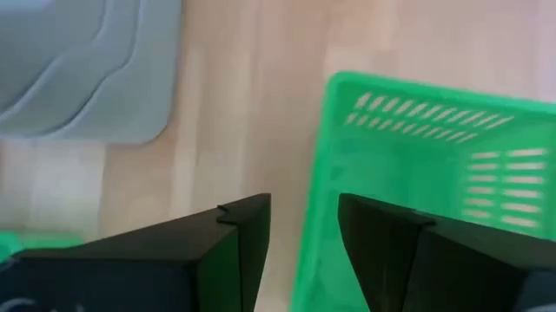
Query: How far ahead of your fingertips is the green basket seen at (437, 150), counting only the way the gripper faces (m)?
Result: About 0.07 m.
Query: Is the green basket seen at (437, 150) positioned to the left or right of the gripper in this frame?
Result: I'd say right.
